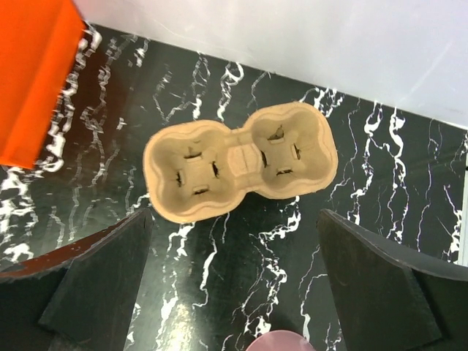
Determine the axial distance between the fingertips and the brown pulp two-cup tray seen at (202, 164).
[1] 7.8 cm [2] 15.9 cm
[2] 15.9 cm
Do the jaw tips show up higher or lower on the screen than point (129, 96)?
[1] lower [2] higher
[1] lower
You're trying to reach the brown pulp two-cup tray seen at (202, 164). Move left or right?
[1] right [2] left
[2] left
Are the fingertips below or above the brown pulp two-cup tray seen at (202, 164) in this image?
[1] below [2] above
[1] below
